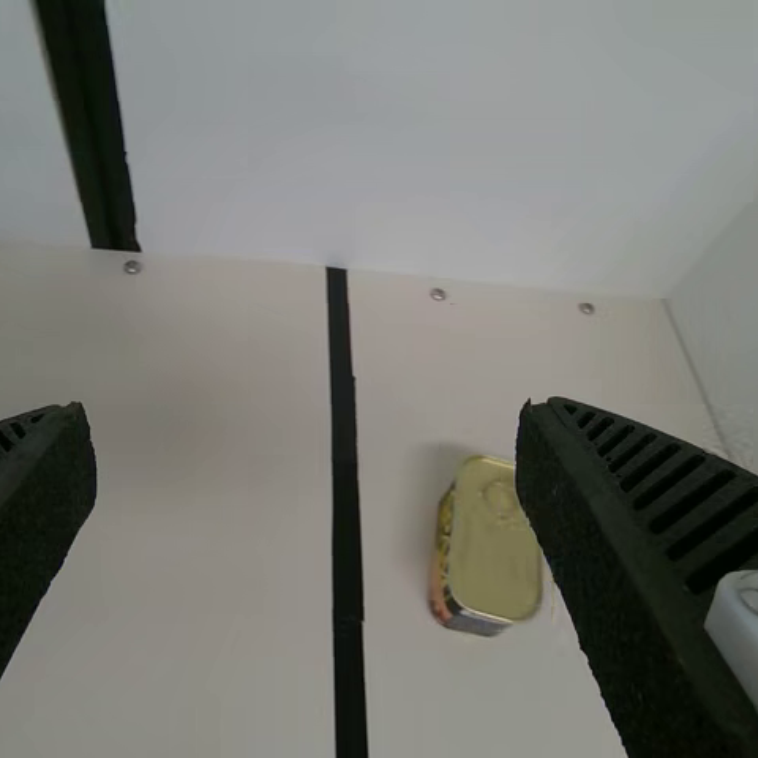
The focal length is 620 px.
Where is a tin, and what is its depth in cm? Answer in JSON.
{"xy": [490, 544], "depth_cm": 36.8}
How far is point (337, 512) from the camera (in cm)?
41.1
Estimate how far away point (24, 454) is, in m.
0.094
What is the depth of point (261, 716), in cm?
33.6
